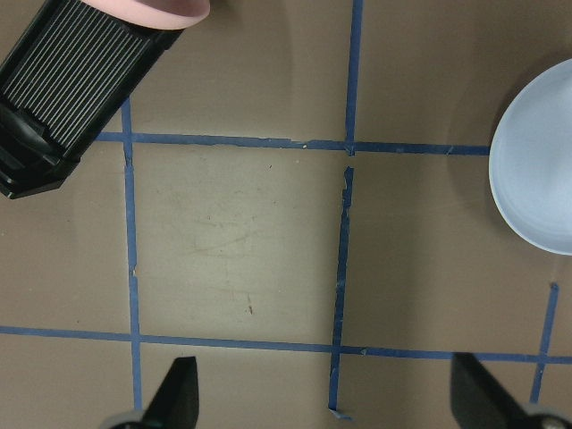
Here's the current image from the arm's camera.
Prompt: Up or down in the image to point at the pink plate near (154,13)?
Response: up

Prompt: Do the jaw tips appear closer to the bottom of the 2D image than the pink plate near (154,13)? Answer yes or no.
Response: yes

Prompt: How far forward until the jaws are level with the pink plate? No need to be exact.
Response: 6in

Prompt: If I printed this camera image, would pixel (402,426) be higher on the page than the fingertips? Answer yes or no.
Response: no

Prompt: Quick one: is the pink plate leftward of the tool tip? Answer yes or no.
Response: yes

